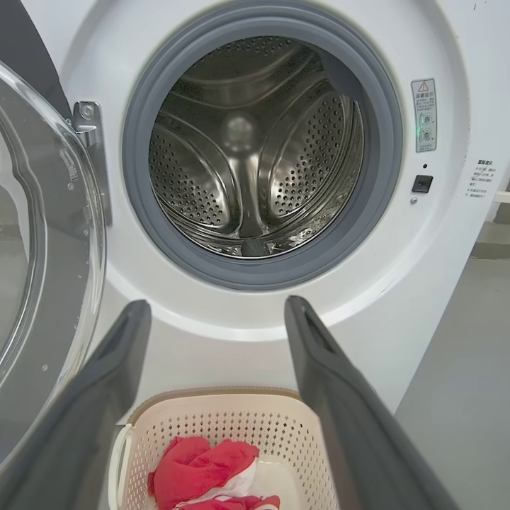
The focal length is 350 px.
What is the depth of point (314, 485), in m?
0.48
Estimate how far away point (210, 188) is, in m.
0.74
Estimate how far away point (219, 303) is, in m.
0.49
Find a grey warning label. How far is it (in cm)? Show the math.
Pixel: (423, 115)
Opposite edges: (422, 79), (428, 151)
Size in pixels = √((428 − 422)² + (151 − 79)²) = 72 px
Real size ≈ 7.8 cm
Depth = focal length × real size / size in pixels = 350 × 7.8 / 72 = 37.9 cm
